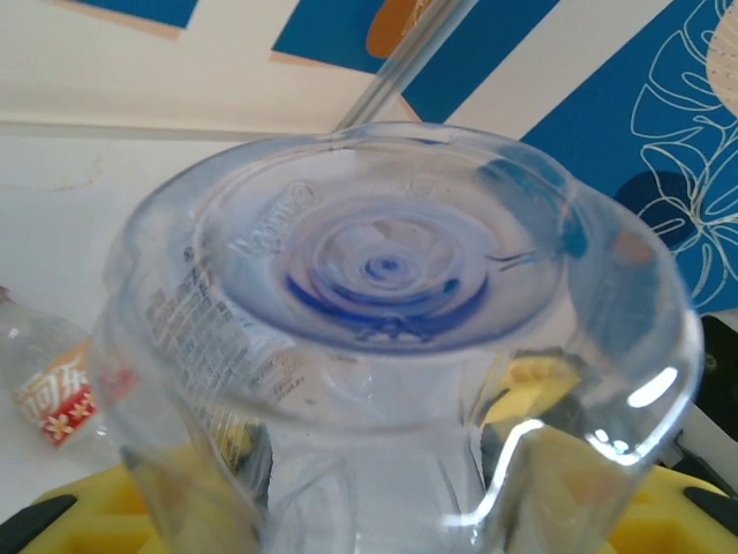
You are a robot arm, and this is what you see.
Comparing how far the spot at (512,133) and the red-labelled bottle seen at (53,381) are from the camera, the farther is the spot at (512,133).
Between the spot at (53,148) and the spot at (337,47), the lens is nearest to the spot at (53,148).
The camera sees the spot at (642,494) at a depth of 65 mm.
Taking depth into account, the red-labelled bottle seen at (53,381) and the spot at (53,148) are 279 mm apart.
The distance between the lens and the spot at (117,234) is 436 mm.
The spot at (28,135) is at a depth of 439 mm.
